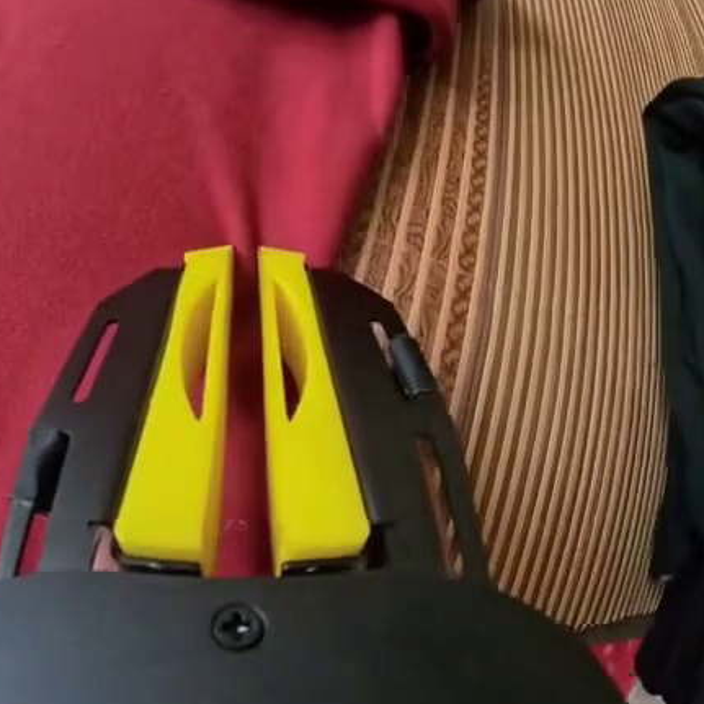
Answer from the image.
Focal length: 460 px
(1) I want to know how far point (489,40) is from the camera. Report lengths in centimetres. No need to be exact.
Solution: 25 cm
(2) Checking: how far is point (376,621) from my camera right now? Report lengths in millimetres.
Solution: 53 mm
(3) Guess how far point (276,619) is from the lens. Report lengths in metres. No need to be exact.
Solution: 0.05 m
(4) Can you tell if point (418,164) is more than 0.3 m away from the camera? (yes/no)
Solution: No
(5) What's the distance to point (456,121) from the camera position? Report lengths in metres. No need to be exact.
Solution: 0.22 m
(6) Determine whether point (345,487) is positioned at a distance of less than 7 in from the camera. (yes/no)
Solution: Yes
